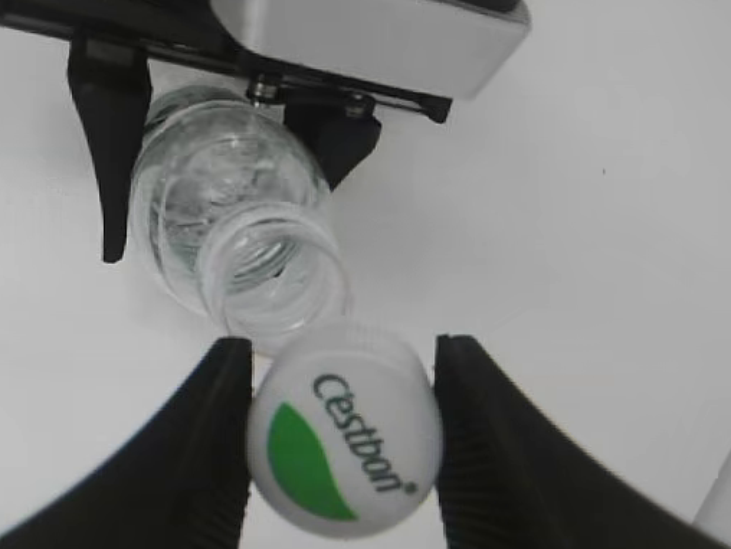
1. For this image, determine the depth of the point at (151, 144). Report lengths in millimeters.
206
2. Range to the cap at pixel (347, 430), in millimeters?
104
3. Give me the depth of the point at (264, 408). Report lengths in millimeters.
104
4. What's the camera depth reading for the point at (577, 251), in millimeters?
375
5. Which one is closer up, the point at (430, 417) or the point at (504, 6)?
point at (430, 417)
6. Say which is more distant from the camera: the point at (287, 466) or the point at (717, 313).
point at (717, 313)
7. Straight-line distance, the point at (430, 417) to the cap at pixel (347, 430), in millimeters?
13
